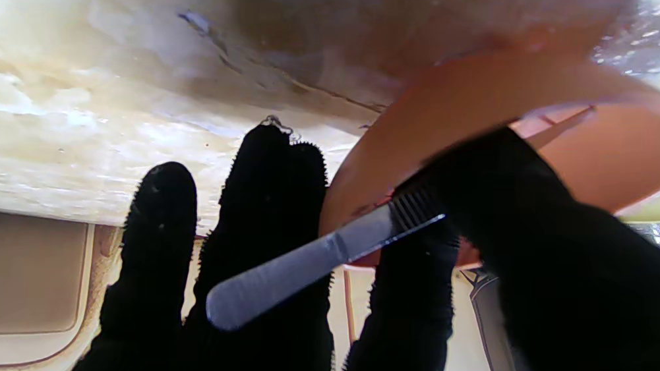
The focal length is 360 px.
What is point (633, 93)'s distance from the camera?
0.07 meters

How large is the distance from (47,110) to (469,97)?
0.15 m

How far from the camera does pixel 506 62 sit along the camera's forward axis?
0.291ft

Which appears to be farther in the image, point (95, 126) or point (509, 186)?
point (95, 126)

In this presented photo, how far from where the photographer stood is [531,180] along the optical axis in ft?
0.23

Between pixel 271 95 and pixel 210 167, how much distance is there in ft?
0.29

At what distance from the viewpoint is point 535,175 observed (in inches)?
2.75

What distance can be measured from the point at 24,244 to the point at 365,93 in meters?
0.36

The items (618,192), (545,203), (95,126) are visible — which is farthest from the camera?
(95,126)

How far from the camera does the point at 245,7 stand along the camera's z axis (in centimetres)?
8.4

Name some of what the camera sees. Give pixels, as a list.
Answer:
- metal tweezers (310,262)

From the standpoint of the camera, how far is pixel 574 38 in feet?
0.33

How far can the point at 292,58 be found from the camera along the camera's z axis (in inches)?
4.05

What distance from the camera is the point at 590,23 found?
96mm

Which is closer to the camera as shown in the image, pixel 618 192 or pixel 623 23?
pixel 623 23

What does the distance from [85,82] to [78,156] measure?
0.276ft

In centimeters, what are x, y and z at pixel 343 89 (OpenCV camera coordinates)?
(0.4, -3.2, 12.0)

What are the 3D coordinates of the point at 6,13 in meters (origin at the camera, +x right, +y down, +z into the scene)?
(-0.082, -0.044, 0.080)
